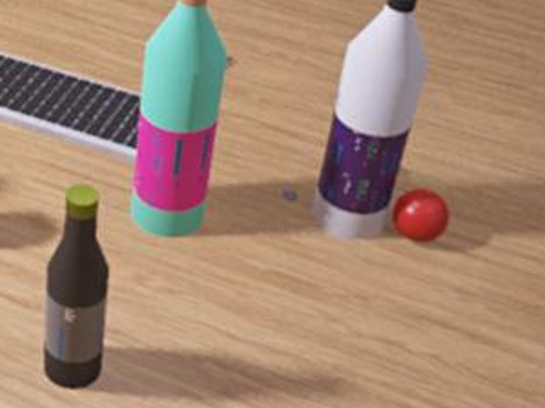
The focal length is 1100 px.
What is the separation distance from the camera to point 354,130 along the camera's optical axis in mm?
1245

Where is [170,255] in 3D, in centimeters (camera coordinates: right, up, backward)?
(-11.8, -6.0, -126.7)

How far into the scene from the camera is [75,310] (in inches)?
40.30

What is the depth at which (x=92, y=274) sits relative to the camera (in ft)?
3.306

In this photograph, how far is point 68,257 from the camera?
0.997 metres

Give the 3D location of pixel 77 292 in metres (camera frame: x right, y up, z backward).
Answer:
(-0.180, -0.083, -1.009)

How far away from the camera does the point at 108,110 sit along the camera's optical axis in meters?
1.439

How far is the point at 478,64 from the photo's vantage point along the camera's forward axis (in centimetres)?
169.2

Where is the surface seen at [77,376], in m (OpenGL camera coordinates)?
(-0.193, -0.172, -1.084)

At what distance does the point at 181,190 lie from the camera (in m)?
1.247

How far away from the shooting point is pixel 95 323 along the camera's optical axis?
3.437 feet

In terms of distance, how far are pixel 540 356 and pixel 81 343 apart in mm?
504

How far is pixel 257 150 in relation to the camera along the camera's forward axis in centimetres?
144.8
